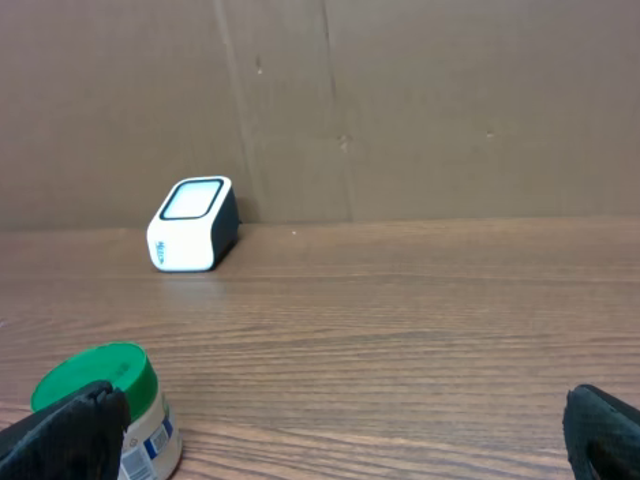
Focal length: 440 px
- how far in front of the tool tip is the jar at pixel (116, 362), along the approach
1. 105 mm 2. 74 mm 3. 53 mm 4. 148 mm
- 4.
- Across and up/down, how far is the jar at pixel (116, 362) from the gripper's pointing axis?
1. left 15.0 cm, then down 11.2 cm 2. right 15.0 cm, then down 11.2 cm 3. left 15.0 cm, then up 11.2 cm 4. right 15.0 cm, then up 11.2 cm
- 1.
